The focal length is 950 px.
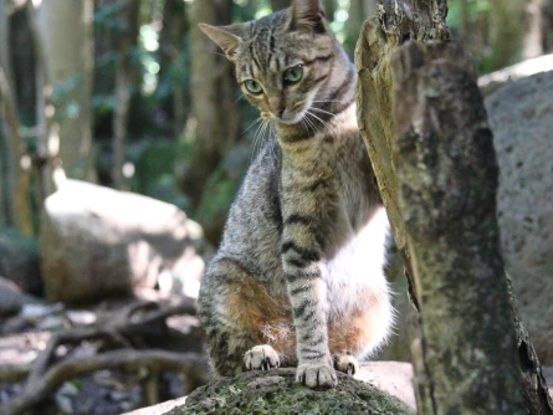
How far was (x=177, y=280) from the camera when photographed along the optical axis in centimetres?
915

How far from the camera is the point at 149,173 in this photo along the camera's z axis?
17.5m

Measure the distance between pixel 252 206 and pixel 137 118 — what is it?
624 inches

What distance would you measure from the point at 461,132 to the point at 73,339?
6160mm

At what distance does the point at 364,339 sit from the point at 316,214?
65 centimetres

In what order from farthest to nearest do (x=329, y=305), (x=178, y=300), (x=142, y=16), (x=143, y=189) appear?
(x=142, y=16) → (x=143, y=189) → (x=178, y=300) → (x=329, y=305)

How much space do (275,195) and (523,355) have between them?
1688 mm

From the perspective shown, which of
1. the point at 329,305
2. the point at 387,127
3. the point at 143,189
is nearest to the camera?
the point at 387,127

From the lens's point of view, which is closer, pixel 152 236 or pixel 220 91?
pixel 152 236

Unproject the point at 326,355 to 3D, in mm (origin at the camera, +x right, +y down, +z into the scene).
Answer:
(177, 527, 3405)

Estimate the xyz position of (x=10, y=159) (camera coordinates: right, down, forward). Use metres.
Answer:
(-3.25, -0.59, 11.89)

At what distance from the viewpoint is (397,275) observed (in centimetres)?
600

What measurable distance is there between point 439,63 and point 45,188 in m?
8.83

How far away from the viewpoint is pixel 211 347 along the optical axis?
3.90 metres

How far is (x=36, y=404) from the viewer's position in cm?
691

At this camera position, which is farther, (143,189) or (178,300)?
(143,189)

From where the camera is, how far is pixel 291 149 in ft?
12.6

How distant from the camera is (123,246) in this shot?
875 centimetres

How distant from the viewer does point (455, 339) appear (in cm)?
191

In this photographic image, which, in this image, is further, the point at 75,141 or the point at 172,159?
the point at 172,159

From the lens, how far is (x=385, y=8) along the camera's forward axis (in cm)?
279

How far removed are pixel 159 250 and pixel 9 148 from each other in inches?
143

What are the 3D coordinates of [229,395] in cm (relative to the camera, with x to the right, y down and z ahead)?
(-15, 62, 320)
